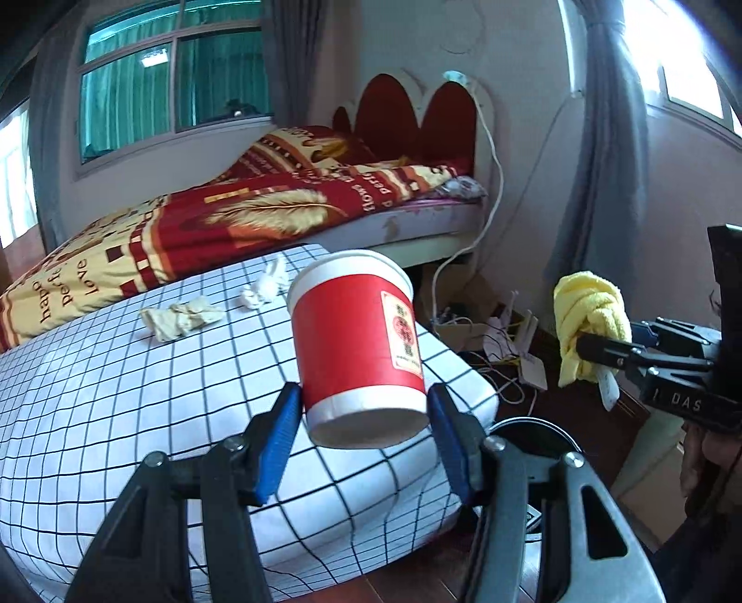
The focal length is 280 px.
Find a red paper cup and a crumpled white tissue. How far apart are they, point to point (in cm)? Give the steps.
Red paper cup: pixel (357, 343), depth ≈ 10.7 cm
Crumpled white tissue: pixel (266, 289), depth ≈ 39.7 cm
Difference across the image ≈ 14.6 cm
Depth difference = 39.7 - 10.7 = 29.0 cm
Distance = √(difference across the image² + depth difference²) = √(14.6² + 29.0²) = 32.5 cm
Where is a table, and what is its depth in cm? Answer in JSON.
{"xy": [138, 417], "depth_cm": 22.6}
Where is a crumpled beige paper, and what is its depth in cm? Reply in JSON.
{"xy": [181, 318], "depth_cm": 33.5}
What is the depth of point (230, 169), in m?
1.502
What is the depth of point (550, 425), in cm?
40.6
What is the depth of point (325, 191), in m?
0.686
